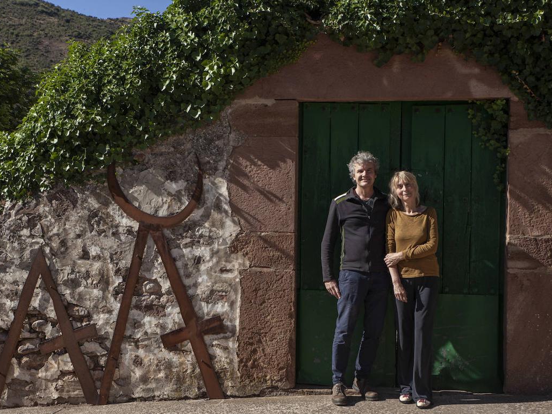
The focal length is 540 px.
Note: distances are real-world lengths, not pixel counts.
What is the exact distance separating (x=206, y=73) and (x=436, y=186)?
70.8 inches

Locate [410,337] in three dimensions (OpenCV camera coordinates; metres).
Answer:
(0.88, 0.85, 3.57)

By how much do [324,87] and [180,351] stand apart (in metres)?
2.13

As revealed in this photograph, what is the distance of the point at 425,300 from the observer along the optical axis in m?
3.43

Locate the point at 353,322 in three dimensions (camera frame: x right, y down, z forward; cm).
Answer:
(50, 75, 354)

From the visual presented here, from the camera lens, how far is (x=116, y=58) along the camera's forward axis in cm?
385

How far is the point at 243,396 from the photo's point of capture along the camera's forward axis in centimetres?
383

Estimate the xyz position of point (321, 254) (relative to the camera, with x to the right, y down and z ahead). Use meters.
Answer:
(0.32, 0.34, 3.82)

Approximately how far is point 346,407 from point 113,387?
1660mm

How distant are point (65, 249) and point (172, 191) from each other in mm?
884

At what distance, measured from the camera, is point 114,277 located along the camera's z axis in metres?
3.84

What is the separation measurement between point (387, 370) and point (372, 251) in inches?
39.0

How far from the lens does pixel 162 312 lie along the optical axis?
383 cm

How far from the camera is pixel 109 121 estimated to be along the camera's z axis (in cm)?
376

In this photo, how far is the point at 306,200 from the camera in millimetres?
3933

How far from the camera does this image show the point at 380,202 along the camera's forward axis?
360cm

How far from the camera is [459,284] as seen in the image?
12.7 feet

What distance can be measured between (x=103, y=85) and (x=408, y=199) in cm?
228
